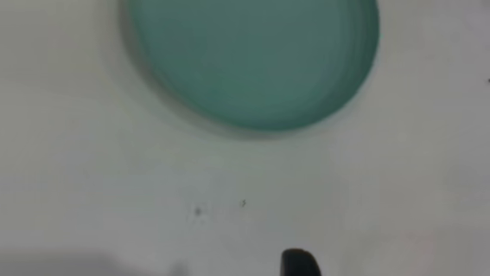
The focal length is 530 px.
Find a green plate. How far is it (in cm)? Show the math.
Pixel: (262, 39)
Opposite edges: (138, 41), (378, 41)
Span in the image = 378 - 138 = 240 px
Actual span ~ 18.6 cm
Distance = focal length * actual span / span in the image = 530 * 18.6 / 240 = 41.1 cm
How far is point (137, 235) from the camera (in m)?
0.361
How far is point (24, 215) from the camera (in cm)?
34.6
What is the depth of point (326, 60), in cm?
42.1
